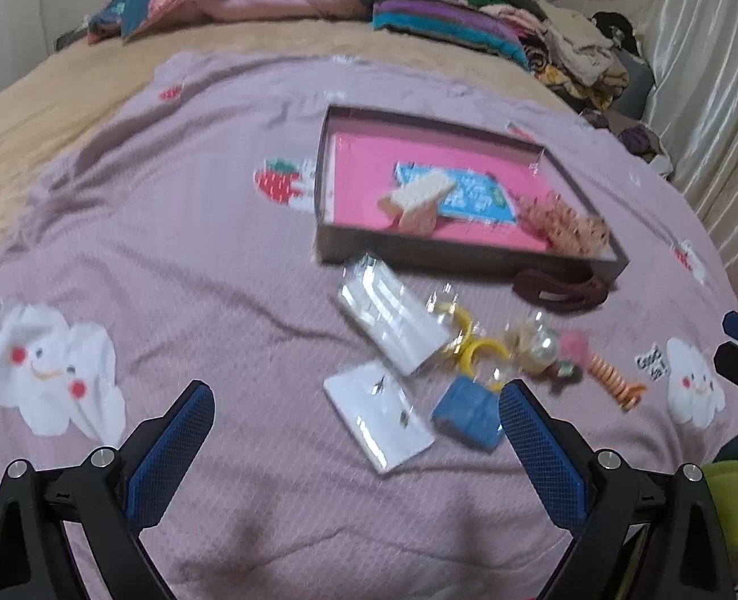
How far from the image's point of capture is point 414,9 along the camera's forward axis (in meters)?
0.896

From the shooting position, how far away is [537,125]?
55.4 cm

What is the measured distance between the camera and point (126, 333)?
193 millimetres

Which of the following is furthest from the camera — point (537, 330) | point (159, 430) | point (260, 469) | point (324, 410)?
point (537, 330)

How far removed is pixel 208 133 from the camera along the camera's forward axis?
33.4 centimetres

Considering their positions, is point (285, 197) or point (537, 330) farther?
point (285, 197)

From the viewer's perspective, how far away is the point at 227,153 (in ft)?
1.041

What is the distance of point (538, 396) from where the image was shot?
22.1 cm

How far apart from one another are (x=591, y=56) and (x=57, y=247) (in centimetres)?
208.8

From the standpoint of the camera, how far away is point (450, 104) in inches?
20.14

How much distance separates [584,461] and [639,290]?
1.170ft

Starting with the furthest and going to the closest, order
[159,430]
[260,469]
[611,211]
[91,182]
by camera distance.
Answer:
1. [611,211]
2. [91,182]
3. [260,469]
4. [159,430]

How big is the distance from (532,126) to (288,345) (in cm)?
59.2

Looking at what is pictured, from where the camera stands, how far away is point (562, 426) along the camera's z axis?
82 mm

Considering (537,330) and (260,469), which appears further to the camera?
(537,330)

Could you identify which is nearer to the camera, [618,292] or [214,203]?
[214,203]

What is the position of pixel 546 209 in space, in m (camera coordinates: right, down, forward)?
(0.183, -0.090, 0.318)

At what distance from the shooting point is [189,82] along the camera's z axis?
394mm

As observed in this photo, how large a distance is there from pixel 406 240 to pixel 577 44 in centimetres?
187.4

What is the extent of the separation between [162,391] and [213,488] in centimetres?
6.6

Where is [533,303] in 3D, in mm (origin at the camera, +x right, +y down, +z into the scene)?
(136, 4, 269)

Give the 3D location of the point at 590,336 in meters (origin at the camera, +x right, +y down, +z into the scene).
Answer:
(0.195, 0.033, 0.264)

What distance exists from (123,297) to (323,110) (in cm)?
34.1
